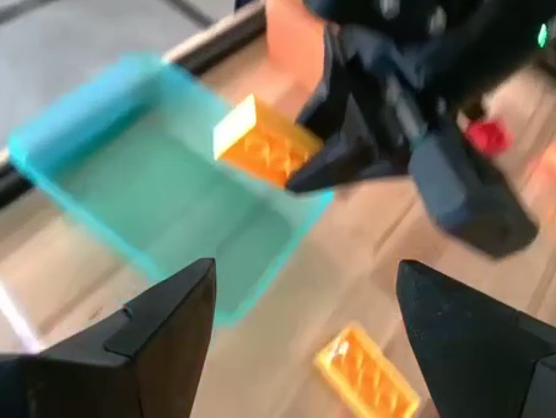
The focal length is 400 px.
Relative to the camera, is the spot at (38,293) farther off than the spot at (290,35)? No.
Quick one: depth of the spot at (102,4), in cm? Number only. 166
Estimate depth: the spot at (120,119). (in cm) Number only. 32
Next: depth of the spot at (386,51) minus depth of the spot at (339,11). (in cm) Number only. 3
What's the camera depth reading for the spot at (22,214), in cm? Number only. 29
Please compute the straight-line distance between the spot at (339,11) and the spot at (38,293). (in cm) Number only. 25
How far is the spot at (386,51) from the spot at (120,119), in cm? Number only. 22
